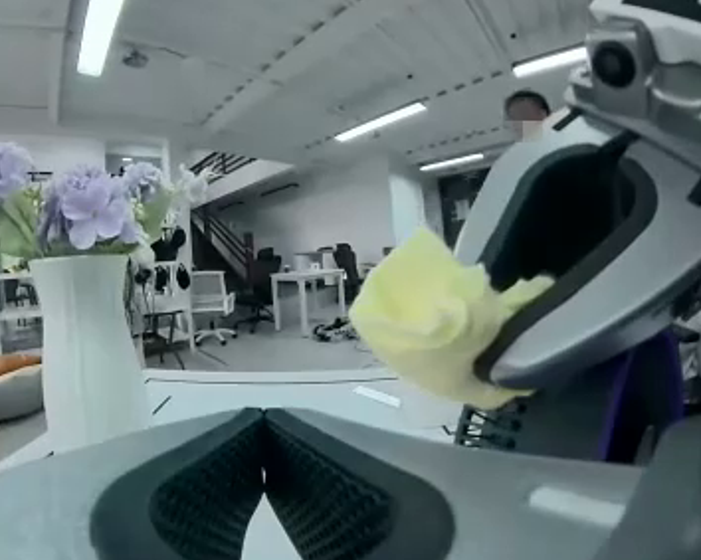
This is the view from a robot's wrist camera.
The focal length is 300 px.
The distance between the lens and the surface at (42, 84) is 1.44 m.
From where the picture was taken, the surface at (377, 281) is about 0.11 m away.
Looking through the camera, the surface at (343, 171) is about 4.93 m away.
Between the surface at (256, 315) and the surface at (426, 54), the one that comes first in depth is the surface at (426, 54).
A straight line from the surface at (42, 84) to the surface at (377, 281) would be 3.52 m long.
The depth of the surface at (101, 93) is 1.98 m.
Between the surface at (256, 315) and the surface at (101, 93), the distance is 3.28 m.
